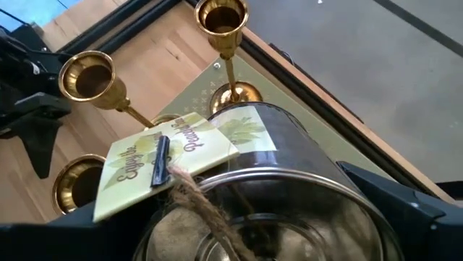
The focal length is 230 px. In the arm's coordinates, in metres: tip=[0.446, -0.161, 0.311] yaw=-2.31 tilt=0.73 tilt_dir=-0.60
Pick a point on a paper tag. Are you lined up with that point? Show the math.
Paper tag: pixel (170, 159)
Where the gripper would land if lowered vertically: (265, 206)
Gap right in the picture ~ -0.026 m
Gap up in the picture ~ -0.004 m
Picture right, in the arm's axes = (cos(yaw), sin(yaw)) = (cos(-2.31), sin(-2.31)) = (-0.674, -0.739)
Picture up, in the arm's axes = (-sin(yaw), cos(yaw)) = (0.739, -0.674)
Move = gap right * picture right + gap up * picture up = -0.026 * (-0.674, -0.739) + (-0.004) * (0.739, -0.674) = (0.015, 0.022) m
Goal = tip + move = (0.446, -0.161) + (0.015, 0.022) = (0.461, -0.139) m
Distance to move = sqrt(0.015**2 + 0.022**2) = 0.027 m
Lined up (within 0.02 m)? 0.027 >= 0.02, so no
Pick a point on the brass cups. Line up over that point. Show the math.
Brass cups: pixel (86, 76)
Where the gripper would land if lowered vertically: (265, 206)
Gap right in the picture ~ -0.104 m
Gap up in the picture ~ 0.061 m
Picture right, in the arm's axes = (cos(yaw), sin(yaw)) = (cos(-2.31), sin(-2.31)) = (-0.674, -0.739)
Picture up, in the arm's axes = (-sin(yaw), cos(yaw)) = (0.739, -0.674)
Move = gap right * picture right + gap up * picture up = -0.104 * (-0.674, -0.739) + 0.061 * (0.739, -0.674) = (0.115, 0.036) m
Goal = tip + move = (0.446, -0.161) + (0.115, 0.036) = (0.561, -0.125) m
Distance to move = sqrt(0.115**2 + 0.036**2) = 0.121 m
Lined up before moving (within 0.02 m)? 0.121 >= 0.02, so no
